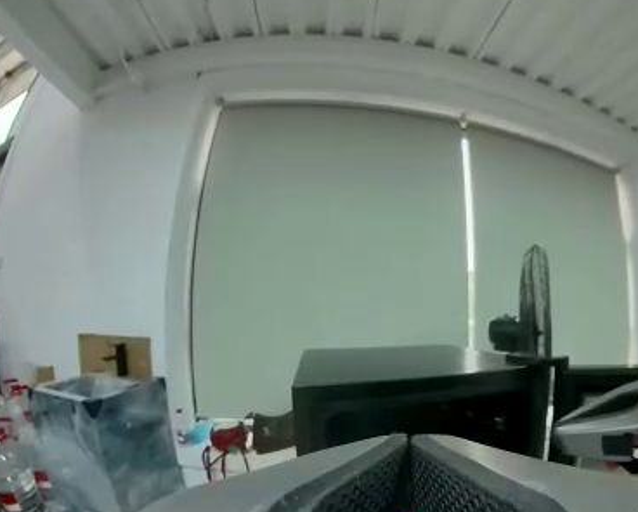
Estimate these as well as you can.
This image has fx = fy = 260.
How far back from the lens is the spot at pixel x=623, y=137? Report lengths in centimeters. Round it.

129

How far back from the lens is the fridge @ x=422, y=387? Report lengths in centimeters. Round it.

27

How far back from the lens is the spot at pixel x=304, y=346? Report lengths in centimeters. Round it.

149

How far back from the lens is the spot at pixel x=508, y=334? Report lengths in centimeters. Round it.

86

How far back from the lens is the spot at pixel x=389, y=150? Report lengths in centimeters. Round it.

168

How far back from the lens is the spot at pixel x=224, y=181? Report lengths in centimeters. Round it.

176

